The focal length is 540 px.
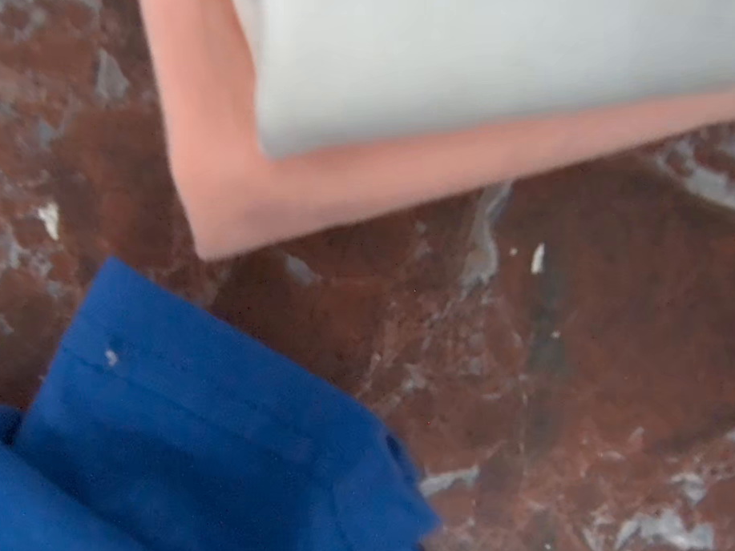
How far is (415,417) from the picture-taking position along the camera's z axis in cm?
11.8

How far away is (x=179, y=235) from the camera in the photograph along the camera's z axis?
0.358 feet

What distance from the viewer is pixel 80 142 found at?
105 millimetres

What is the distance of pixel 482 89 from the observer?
0.255 feet

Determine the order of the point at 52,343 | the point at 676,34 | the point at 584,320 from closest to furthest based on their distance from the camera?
the point at 676,34, the point at 52,343, the point at 584,320

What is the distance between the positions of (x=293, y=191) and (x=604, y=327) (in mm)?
76

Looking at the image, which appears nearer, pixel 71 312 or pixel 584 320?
pixel 71 312

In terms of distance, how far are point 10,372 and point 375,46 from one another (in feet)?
0.303

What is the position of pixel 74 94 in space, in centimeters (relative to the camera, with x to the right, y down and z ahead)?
(-5.9, -3.4, 10.5)

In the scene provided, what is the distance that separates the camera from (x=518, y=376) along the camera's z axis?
0.403 feet

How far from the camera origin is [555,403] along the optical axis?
0.408 feet

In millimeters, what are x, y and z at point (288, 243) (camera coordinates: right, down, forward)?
(-17, -6, 113)

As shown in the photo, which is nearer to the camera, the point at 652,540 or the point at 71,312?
the point at 71,312

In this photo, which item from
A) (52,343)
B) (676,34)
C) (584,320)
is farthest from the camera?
(584,320)

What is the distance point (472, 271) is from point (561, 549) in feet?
0.204

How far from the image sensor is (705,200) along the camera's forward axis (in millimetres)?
131

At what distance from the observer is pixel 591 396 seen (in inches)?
4.96

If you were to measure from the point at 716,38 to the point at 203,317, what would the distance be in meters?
0.085

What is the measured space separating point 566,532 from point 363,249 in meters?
0.075

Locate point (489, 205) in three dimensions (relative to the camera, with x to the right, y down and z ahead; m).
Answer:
(0.024, -0.013, 0.122)

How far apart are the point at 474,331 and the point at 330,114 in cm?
6.3

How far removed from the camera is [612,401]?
0.416 ft

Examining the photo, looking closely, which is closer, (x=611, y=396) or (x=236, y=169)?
(x=236, y=169)
